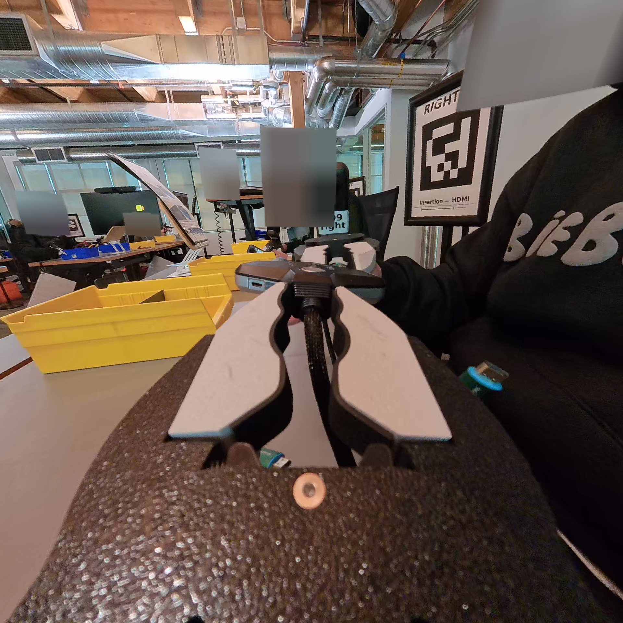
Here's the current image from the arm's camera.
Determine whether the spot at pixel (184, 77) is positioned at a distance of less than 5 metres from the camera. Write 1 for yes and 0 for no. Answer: 1
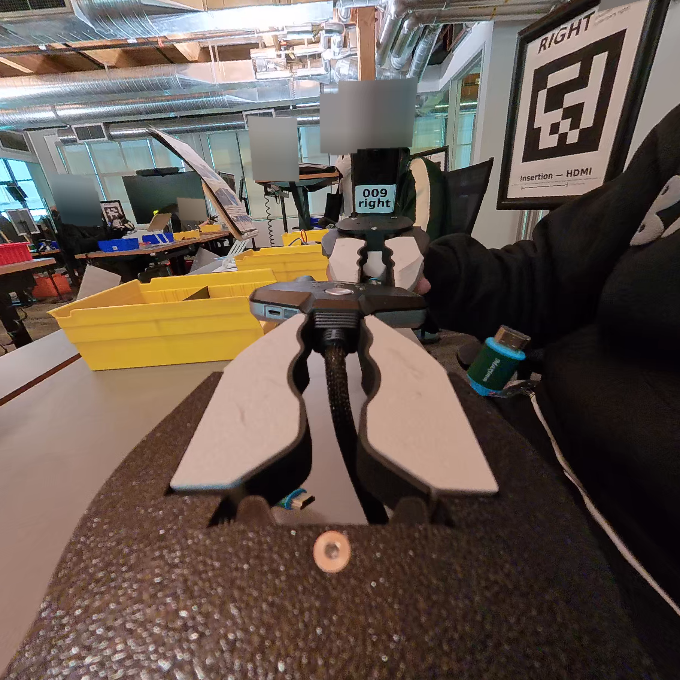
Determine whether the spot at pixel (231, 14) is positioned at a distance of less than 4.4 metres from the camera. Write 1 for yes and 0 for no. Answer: 1
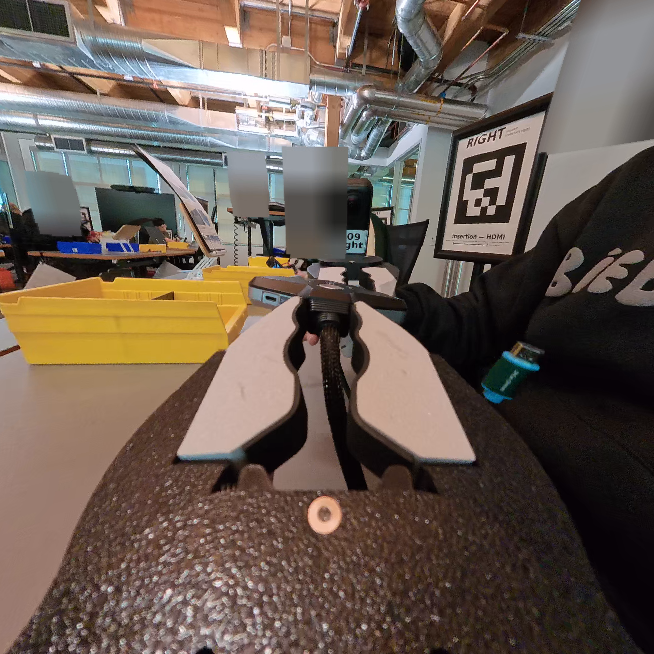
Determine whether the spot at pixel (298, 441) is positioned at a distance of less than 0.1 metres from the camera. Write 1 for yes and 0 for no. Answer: 1
